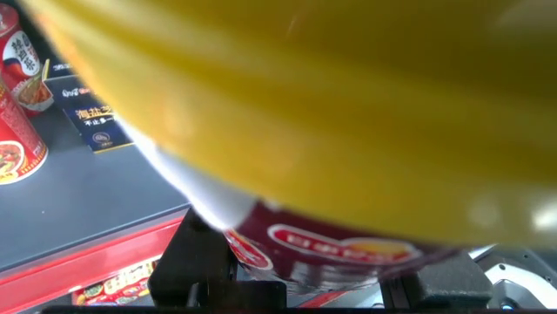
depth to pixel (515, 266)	36.8 centimetres
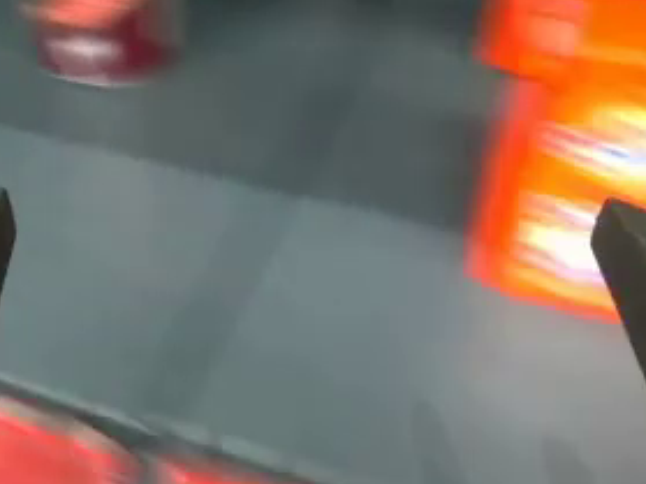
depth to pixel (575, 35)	24.2 centimetres
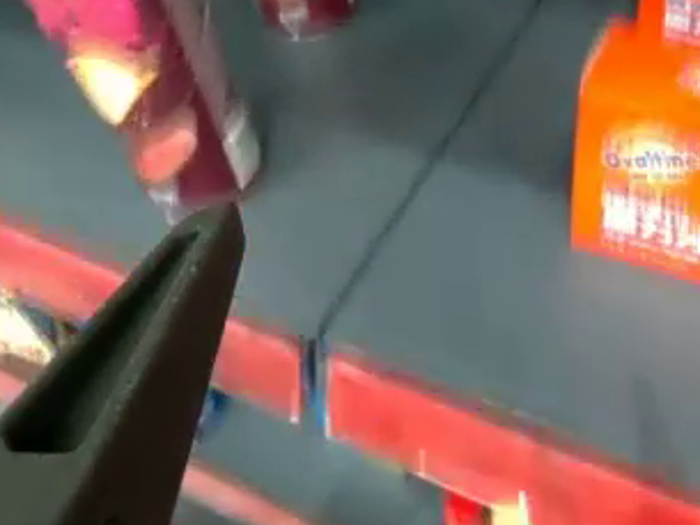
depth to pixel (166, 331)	9.7 centimetres
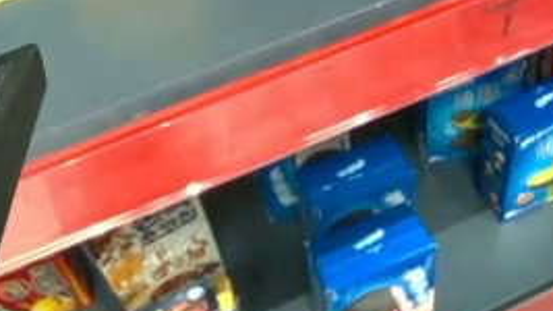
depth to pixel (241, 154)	30.3 centimetres
